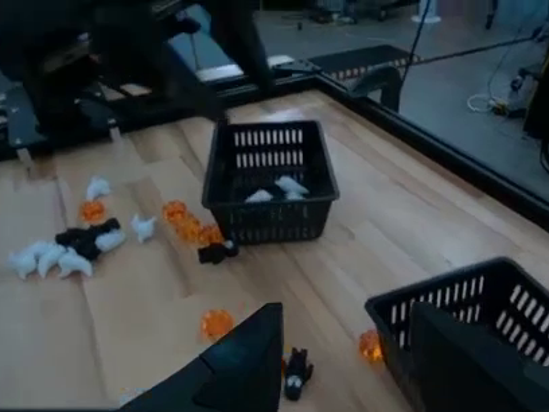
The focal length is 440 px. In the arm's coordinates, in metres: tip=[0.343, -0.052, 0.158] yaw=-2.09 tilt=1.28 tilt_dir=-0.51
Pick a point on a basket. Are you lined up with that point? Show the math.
Basket: at (272, 181)
Going straight down, the gripper lands: below the image
Gap right in the image ≈ -0.054 m
Gap up in the image ≈ 0.333 m
Image right, in the arm's axes = (cos(yaw), sin(yaw)) = (cos(-2.09), sin(-2.09)) = (-0.496, -0.868)
Image up, in the arm's axes = (-sin(yaw), cos(yaw)) = (0.868, -0.496)
Move = gap right × image right + gap up × image up = -0.054 × (-0.496, -0.868) + 0.333 × (0.868, -0.496) = (0.316, -0.118) m
New position = tip + move = (0.343, -0.052) + (0.316, -0.118) = (0.659, -0.170) m
Length of the move = √(0.316² + (-0.118)²) = 0.337 m
Lined up (within 0.02 m)? 0.337 ≥ 0.02, so no
